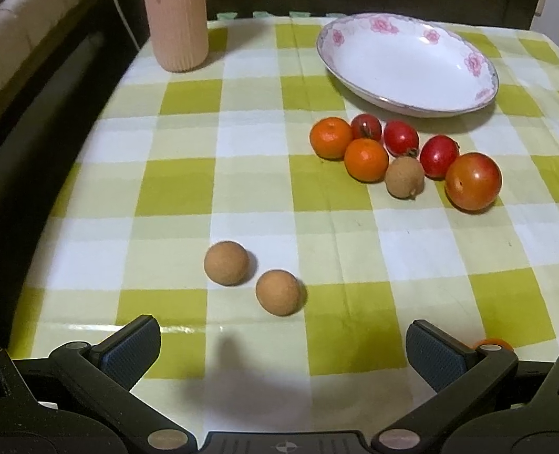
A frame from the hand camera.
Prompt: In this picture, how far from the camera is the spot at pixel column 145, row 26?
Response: Its depth is about 42.2 centimetres.

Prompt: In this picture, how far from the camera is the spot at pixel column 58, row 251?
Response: Its depth is about 24.1 centimetres.

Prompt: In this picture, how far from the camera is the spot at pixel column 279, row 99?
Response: Its depth is about 34.2 centimetres.

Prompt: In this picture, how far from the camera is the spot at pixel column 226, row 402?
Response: Its depth is about 19.0 centimetres.

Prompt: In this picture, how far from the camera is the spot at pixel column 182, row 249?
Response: Its depth is about 24.6 centimetres.

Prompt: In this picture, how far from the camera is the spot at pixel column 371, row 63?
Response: Its depth is about 36.9 centimetres.

